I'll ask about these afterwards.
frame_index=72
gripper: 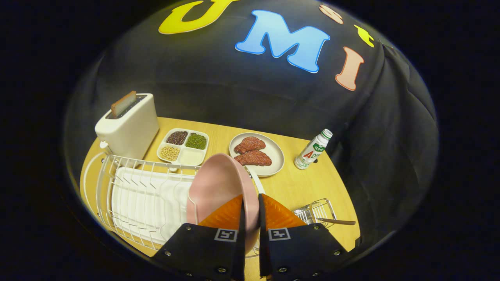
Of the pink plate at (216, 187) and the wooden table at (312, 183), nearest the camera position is the pink plate.
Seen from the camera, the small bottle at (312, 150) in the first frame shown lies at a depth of 40.5 centimeters.
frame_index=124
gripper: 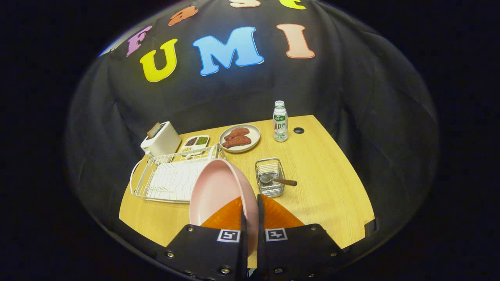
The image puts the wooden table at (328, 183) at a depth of 34.7 centimeters.
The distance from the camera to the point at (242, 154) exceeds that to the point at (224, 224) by 46.3 centimeters.
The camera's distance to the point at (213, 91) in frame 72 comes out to 44.8 centimeters.
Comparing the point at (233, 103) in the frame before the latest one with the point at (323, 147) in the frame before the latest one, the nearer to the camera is the point at (323, 147) in the frame before the latest one.
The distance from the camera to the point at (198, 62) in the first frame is 34.4 centimeters.
